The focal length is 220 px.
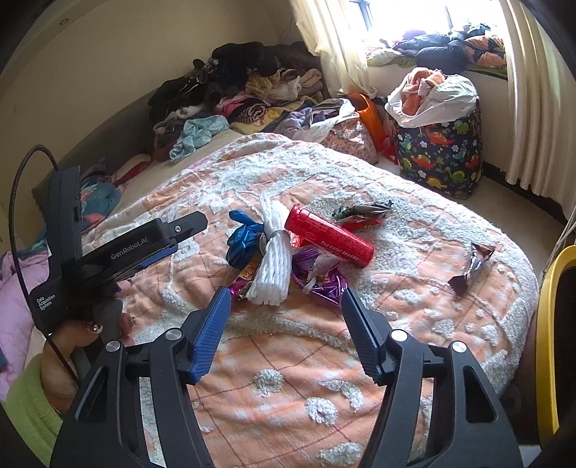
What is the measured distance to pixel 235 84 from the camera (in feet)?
4.203

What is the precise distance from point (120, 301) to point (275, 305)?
0.449 feet

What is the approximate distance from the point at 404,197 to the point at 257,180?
282 millimetres

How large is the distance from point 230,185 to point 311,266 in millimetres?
341

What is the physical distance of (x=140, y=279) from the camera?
12.21 inches

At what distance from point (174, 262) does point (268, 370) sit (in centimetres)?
22.4

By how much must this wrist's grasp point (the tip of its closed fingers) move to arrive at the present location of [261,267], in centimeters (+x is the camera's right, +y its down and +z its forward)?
(-2.3, -0.9, 6.6)

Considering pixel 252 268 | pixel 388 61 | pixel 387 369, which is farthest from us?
pixel 388 61

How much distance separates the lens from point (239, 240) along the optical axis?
0.231 meters

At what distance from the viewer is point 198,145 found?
3.537 feet

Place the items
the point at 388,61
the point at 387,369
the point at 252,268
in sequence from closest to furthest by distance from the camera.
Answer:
1. the point at 387,369
2. the point at 252,268
3. the point at 388,61

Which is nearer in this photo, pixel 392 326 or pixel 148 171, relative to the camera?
pixel 392 326

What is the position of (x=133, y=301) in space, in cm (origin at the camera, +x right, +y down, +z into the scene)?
(-24.5, 10.3, 27.8)

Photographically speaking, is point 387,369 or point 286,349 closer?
point 387,369

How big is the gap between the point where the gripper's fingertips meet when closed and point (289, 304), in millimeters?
87

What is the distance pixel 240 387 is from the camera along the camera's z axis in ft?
0.518

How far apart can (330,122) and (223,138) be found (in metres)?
0.609

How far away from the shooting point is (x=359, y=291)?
20.2 cm

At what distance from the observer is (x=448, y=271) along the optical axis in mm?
183

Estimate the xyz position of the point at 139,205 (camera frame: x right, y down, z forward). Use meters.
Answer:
(-0.448, -0.094, 0.560)

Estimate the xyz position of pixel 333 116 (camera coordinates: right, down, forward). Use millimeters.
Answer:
(286, -730, 1181)

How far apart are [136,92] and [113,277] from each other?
7.782 ft

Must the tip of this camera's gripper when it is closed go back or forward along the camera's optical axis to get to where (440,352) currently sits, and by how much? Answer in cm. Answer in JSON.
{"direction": "back", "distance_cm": 6.3}

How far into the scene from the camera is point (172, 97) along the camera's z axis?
1288mm

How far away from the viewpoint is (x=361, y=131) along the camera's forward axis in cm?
123.3

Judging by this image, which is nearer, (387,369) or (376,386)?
(387,369)

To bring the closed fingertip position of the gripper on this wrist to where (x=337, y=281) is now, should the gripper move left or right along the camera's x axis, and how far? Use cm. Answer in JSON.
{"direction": "right", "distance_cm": 4.8}
